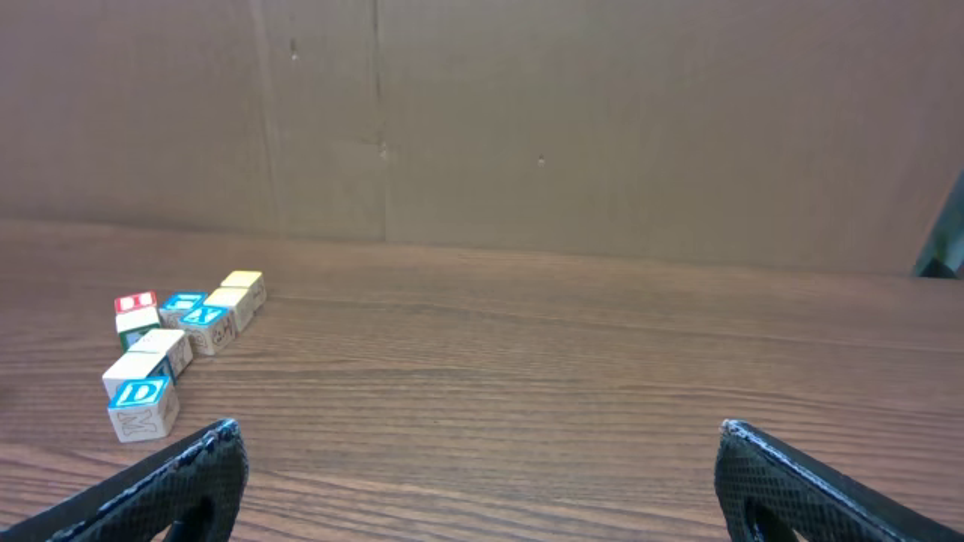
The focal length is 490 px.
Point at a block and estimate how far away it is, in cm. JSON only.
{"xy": [145, 405], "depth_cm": 31.7}
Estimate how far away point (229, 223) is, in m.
0.661
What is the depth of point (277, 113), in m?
0.591
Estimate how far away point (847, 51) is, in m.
0.503
